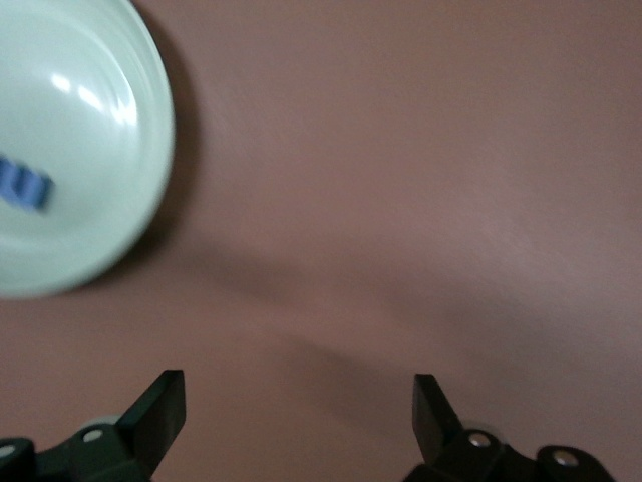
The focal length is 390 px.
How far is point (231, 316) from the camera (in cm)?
25.4
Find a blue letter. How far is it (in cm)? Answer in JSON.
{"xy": [22, 185], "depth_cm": 23.3}
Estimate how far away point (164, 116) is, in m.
0.22
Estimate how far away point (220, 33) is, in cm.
23.2
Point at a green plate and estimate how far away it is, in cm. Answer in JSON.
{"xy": [121, 181], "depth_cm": 23.4}
